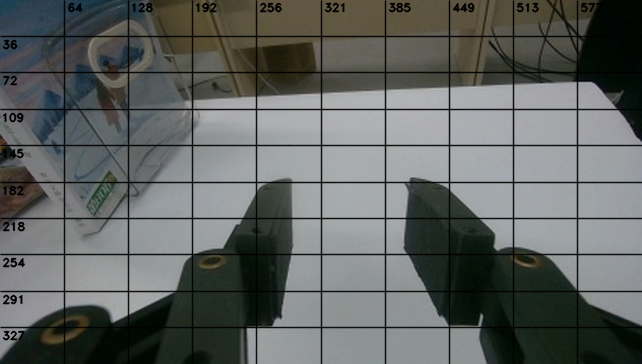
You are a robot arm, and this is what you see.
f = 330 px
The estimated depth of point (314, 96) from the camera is 42.0 centimeters.
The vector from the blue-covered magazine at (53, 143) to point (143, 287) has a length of 12.6 centimeters.
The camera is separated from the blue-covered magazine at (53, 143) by 24.3 centimeters.
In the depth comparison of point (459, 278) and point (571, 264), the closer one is point (459, 278).
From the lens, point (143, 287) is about 24.0 centimeters away.
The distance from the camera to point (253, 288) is 7.6 centimeters.
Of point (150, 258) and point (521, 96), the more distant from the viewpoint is point (521, 96).
